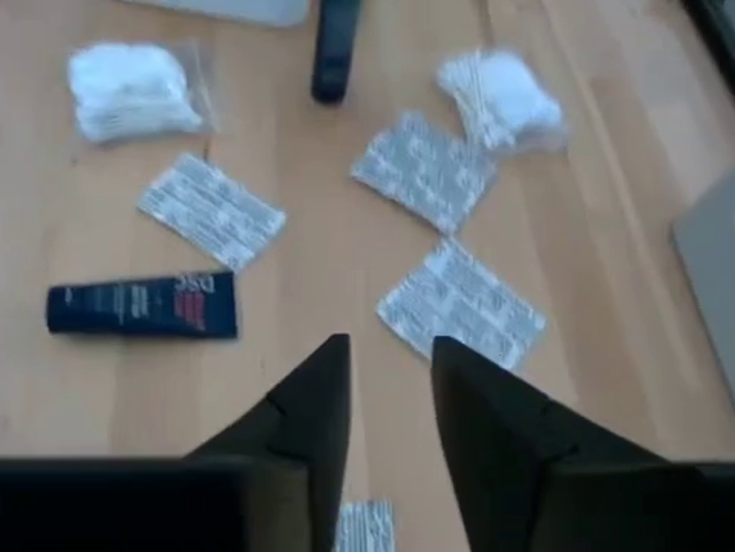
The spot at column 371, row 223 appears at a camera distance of 35 centimetres.
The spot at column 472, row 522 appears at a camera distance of 8 centimetres.
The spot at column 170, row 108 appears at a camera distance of 35 centimetres.
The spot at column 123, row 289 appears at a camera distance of 28 centimetres.
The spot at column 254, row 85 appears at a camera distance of 39 centimetres.
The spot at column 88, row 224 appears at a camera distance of 32 centimetres.
